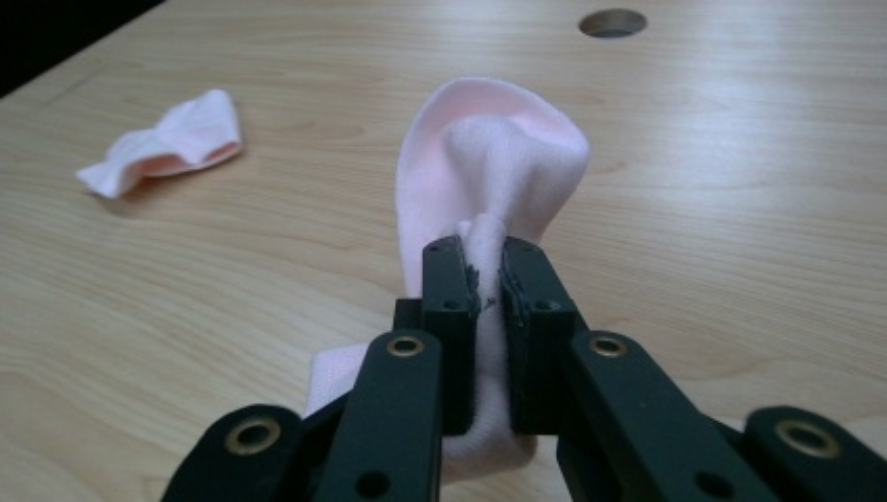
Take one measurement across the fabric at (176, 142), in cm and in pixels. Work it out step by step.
Real size ≈ 10.7 cm
Opposite edges: (85, 183), (235, 117)
Size in pixels = sqrt((235 - 85)^2 + (183 - 117)^2) = 164 px
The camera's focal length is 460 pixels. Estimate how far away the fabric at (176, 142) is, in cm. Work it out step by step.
Depth = focal length * real size / size in pixels = 460 * 10.7 / 164 = 30.0 cm
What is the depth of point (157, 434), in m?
0.187
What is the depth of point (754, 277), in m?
0.185
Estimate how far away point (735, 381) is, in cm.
16.0
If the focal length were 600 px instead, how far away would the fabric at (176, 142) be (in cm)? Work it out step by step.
Depth = focal length * real size / size in pixels = 600 * 10.7 / 164 = 39.1 cm
